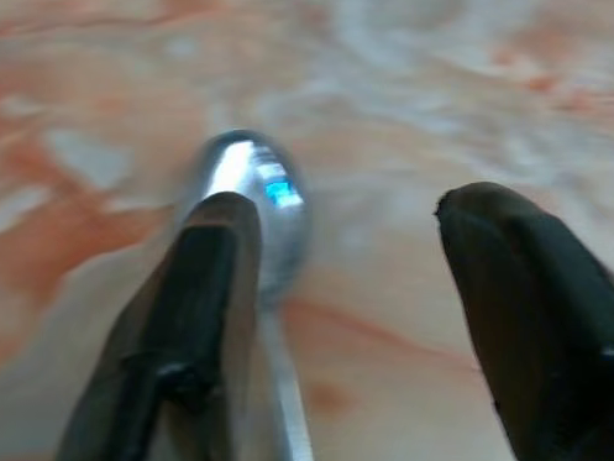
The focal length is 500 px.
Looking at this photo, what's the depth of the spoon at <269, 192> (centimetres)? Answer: 17.1 cm
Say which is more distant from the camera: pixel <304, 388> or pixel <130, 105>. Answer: pixel <130, 105>
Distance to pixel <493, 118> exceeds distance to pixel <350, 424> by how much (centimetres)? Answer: 8.3 cm
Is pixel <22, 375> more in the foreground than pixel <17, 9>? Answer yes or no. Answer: yes
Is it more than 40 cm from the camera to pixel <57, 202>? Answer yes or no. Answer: no
